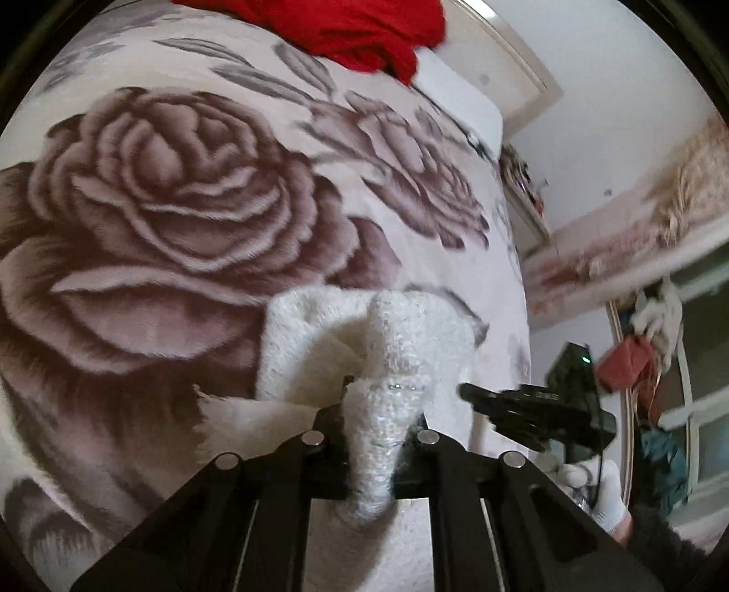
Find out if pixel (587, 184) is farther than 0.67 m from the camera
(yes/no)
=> Yes.
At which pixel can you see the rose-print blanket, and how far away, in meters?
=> (159, 205), 0.205 m
